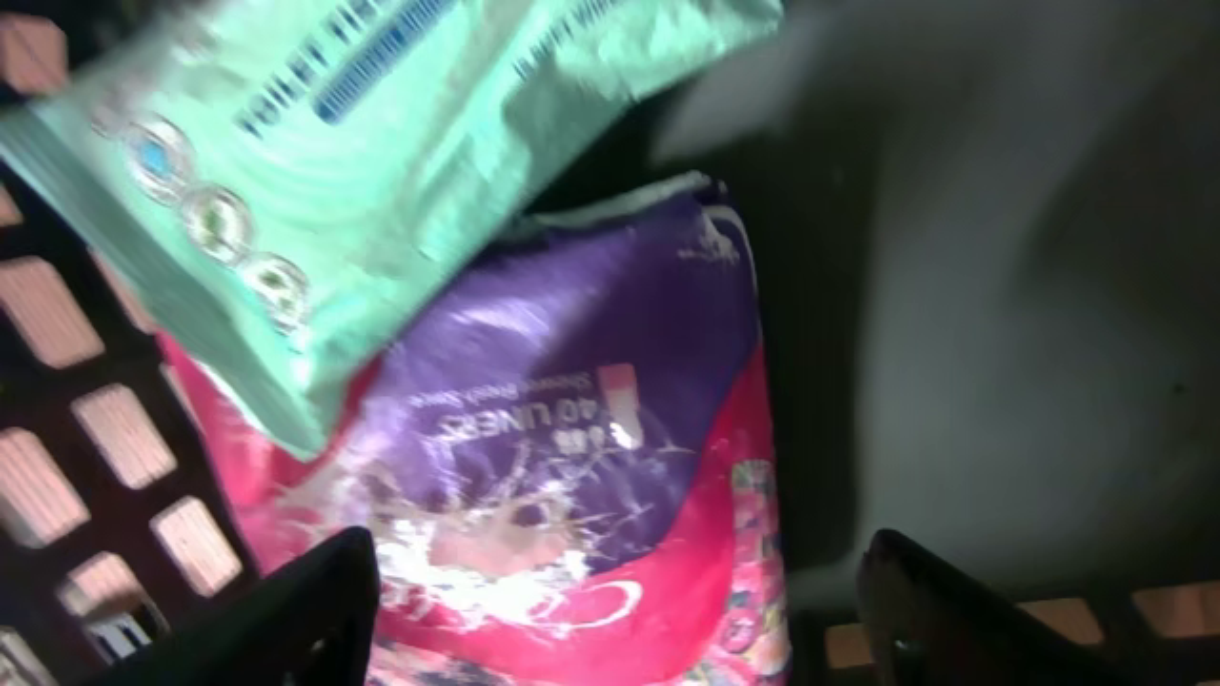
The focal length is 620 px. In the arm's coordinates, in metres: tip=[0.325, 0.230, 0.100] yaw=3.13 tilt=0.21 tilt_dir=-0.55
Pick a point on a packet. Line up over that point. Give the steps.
Packet: pixel (298, 149)
Spot straight below the gripper: (630, 485)
Gap right in the picture: about -0.053 m
Gap up in the picture: about 0.059 m
Picture right, in the arm's axes = (cos(yaw), sin(yaw)) = (cos(3.13), sin(3.13)) = (-1.000, 0.012)
Picture up, in the arm's axes = (-sin(yaw), cos(yaw)) = (-0.012, -1.000)
Move = gap right * picture right + gap up * picture up = -0.053 * (-1.000, 0.012) + 0.059 * (-0.012, -1.000) = (0.052, -0.060) m
New position = tip + move = (0.325, 0.230) + (0.052, -0.060) = (0.377, 0.170) m
Length of the move = sqrt(0.052^2 + (-0.060)^2) = 0.079 m
Lined up to begin with (within 0.02 m)? 0.079 >= 0.02, so no
